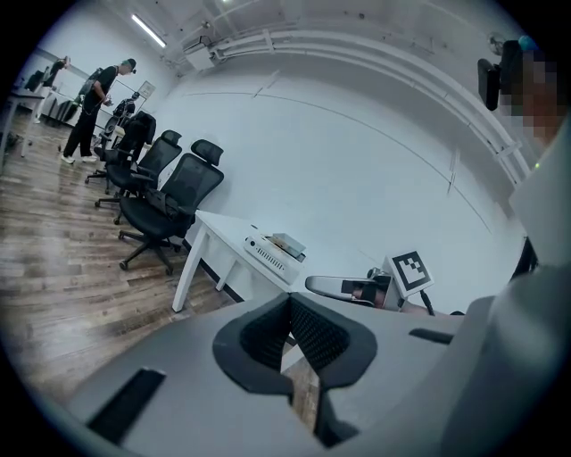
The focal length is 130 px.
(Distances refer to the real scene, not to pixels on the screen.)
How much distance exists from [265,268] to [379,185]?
3.720 feet

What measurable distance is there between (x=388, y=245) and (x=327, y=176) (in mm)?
784

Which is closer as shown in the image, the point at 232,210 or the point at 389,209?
the point at 389,209

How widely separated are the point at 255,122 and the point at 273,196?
1014mm

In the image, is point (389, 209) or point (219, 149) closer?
point (389, 209)

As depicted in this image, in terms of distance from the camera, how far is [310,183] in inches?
45.31

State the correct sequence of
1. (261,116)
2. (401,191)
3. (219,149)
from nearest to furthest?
1. (401,191)
2. (219,149)
3. (261,116)

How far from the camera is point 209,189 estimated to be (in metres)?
1.188

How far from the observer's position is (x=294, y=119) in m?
1.241

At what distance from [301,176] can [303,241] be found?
586 millimetres

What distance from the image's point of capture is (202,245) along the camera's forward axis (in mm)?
689

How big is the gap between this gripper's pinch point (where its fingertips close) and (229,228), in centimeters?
68.5

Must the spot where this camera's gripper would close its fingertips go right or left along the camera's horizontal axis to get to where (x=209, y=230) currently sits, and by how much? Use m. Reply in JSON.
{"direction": "left", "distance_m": 0.417}

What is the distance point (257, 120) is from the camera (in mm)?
1356

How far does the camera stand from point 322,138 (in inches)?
45.39

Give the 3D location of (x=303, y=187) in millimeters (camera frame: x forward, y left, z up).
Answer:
(1162, -148, 349)

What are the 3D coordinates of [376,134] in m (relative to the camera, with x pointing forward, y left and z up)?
(1.027, -0.886, 0.918)

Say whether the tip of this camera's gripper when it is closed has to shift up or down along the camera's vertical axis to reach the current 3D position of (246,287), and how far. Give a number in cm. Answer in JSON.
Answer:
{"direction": "down", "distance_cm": 54.5}

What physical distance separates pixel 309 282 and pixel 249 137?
66.30 inches

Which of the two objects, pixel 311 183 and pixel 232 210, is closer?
pixel 311 183

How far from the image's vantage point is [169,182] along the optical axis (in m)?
1.061

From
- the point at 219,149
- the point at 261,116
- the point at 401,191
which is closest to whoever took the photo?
the point at 401,191

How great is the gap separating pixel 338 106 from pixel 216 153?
1400 mm

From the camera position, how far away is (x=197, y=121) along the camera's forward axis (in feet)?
5.445

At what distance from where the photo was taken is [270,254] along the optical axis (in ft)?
1.772

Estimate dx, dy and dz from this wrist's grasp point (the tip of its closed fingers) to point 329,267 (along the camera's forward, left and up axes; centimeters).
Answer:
(94.5, -34.2, -27.7)

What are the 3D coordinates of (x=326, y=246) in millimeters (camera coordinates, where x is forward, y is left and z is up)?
(1077, -321, -162)
